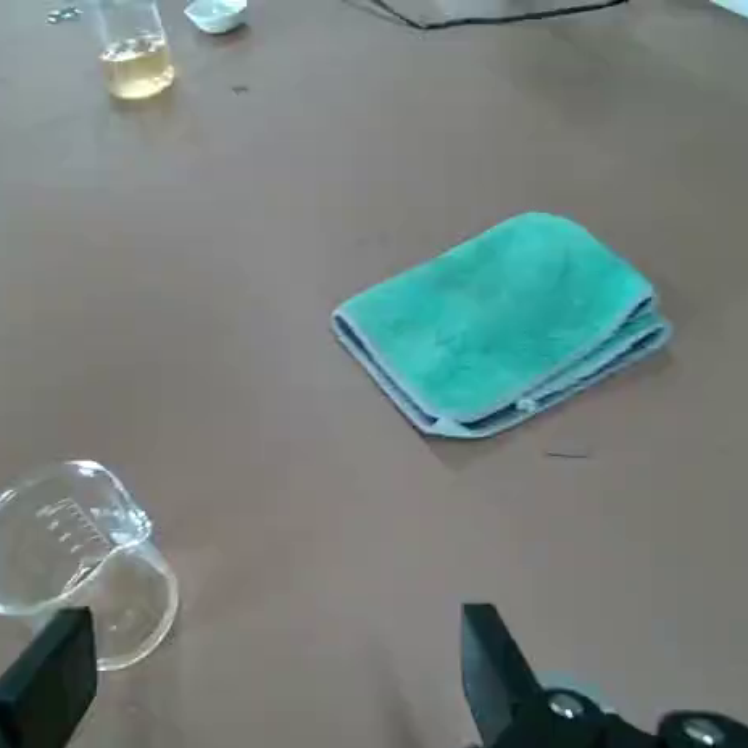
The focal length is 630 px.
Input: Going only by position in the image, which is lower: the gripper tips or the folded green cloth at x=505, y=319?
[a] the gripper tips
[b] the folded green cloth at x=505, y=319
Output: [a] the gripper tips
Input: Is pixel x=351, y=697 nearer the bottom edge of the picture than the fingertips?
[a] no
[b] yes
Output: [b] yes
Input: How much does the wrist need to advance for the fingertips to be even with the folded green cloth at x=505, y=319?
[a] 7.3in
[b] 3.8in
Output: [a] 7.3in
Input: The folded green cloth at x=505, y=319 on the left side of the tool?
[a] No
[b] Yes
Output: [a] No
